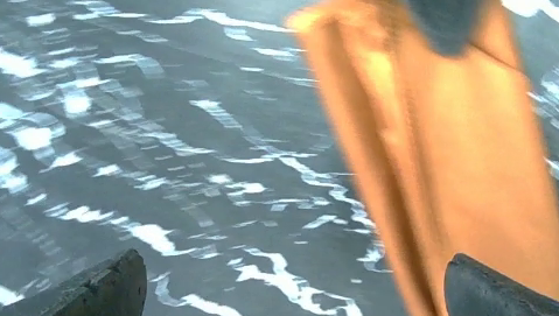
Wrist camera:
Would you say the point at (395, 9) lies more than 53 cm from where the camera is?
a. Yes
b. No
b
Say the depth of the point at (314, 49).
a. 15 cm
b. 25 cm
b
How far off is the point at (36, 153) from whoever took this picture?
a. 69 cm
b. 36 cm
b
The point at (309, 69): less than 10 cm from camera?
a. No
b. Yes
a
